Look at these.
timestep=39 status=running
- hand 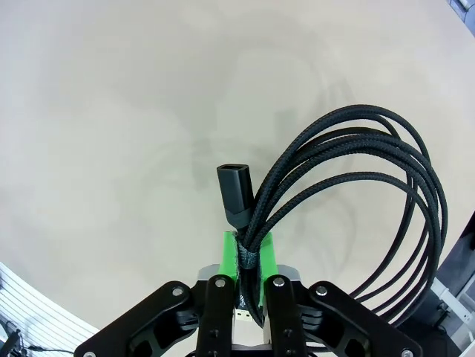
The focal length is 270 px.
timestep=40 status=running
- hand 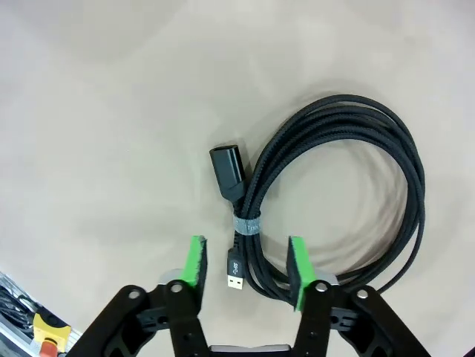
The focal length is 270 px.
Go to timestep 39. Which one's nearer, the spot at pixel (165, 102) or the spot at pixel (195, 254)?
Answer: the spot at pixel (165, 102)
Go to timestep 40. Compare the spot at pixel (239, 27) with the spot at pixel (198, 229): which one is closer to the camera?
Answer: the spot at pixel (239, 27)
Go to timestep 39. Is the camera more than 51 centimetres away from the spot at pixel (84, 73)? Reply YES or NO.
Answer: NO
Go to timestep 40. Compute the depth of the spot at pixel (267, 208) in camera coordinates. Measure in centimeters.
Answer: 18.0 centimetres
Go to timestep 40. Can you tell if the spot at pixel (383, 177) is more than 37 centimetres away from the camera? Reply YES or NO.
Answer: NO
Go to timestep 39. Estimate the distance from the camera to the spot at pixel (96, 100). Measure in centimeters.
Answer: 21.7 centimetres
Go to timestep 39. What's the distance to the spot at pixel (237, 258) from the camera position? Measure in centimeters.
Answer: 13.0 centimetres
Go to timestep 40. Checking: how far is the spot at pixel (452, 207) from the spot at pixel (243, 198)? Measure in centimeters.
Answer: 19.3 centimetres
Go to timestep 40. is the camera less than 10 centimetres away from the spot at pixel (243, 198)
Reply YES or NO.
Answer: NO
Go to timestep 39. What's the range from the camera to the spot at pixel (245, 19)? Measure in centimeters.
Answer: 20.6 centimetres
